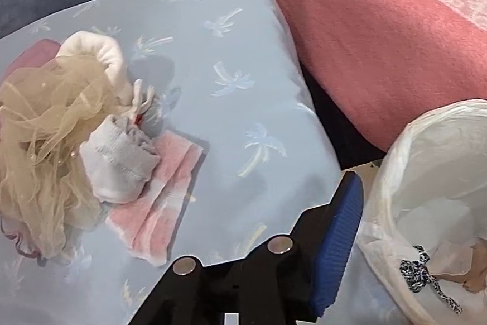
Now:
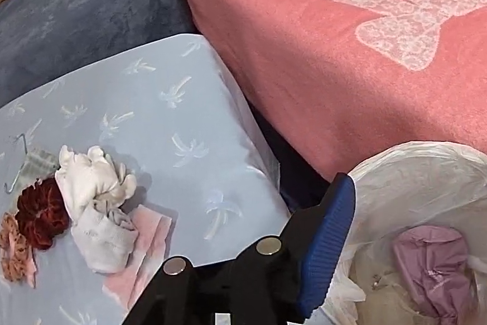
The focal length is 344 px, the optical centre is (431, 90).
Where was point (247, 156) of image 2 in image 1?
[298, 93]
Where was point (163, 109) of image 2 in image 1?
[207, 36]
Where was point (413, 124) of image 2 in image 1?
[479, 84]
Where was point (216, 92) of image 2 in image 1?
[268, 27]
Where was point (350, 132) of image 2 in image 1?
[406, 88]
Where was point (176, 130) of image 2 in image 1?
[220, 59]
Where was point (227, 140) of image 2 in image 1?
[277, 74]
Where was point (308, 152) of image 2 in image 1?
[352, 109]
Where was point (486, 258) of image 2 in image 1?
out of view
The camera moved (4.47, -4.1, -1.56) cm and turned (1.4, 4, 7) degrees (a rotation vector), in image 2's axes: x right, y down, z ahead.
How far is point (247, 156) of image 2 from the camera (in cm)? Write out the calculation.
Match in image 1: (298, 93)
Lens distortion: too large to triangulate
Estimated depth ≈ 31.2 cm
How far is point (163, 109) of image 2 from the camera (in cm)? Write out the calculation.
Match in image 1: (207, 36)
Lens distortion: too large to triangulate
Estimated depth ≈ 31.0 cm
